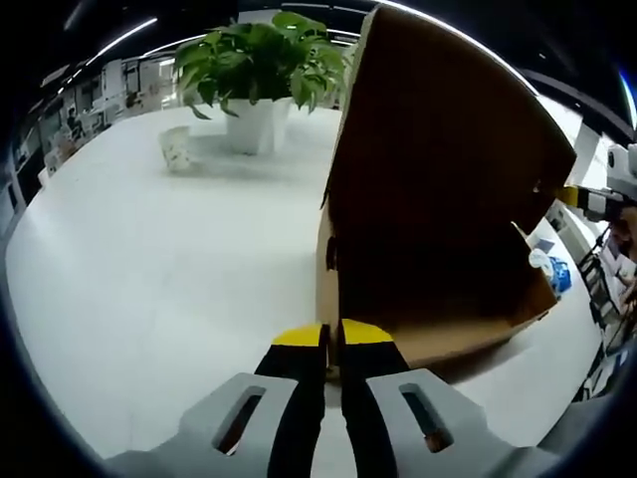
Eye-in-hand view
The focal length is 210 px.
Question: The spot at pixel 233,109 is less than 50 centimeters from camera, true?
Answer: Yep

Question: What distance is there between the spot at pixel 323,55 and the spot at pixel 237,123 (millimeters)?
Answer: It comes to 234 millimeters.

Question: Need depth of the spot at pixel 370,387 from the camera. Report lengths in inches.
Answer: Estimated at 2.0 inches.

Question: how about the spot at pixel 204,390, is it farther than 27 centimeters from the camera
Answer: Nope

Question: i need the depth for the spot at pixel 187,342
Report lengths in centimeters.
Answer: Around 15.0 centimeters.

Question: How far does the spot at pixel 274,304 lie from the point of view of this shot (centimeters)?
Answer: Approximately 20.1 centimeters.

